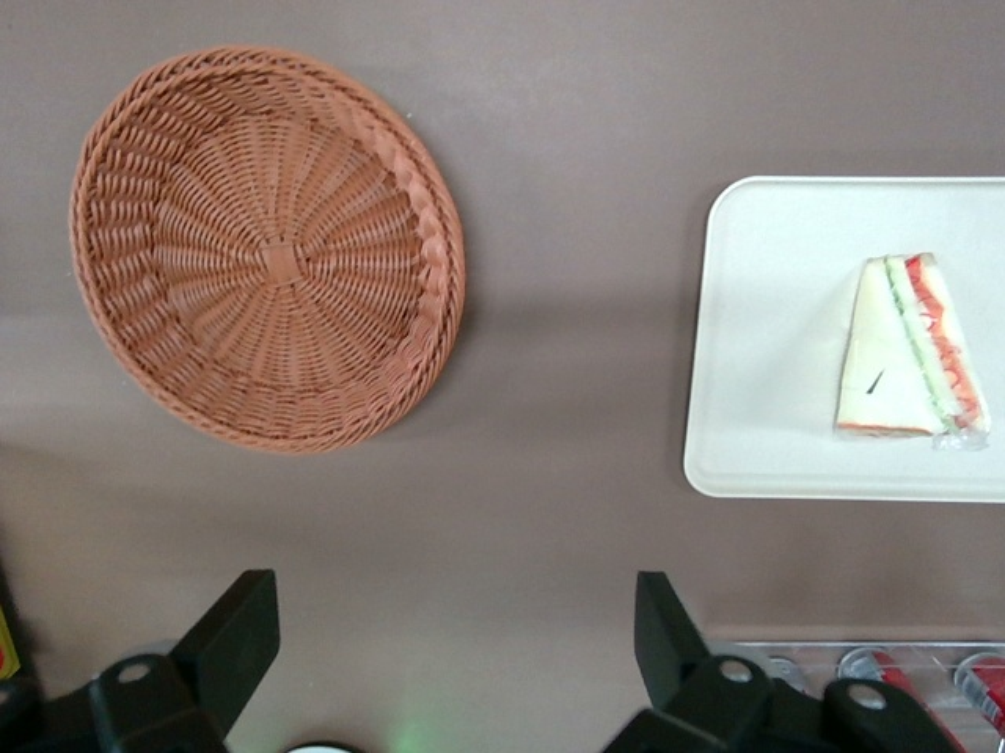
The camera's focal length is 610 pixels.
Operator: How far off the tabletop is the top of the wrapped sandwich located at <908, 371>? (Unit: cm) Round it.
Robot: Its top is 10 cm up.
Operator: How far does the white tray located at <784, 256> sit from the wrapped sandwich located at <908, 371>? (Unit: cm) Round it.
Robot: The distance is about 12 cm.
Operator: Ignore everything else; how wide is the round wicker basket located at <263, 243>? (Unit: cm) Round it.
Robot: That'd be about 29 cm.
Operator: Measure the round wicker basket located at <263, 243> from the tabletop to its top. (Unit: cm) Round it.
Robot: Its top is 6 cm up.
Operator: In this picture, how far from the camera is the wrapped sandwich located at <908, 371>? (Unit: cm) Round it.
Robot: The wrapped sandwich located at <908, 371> sits about 43 cm away.
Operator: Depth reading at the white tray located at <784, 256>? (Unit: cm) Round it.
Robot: The camera is 47 cm from the white tray located at <784, 256>.
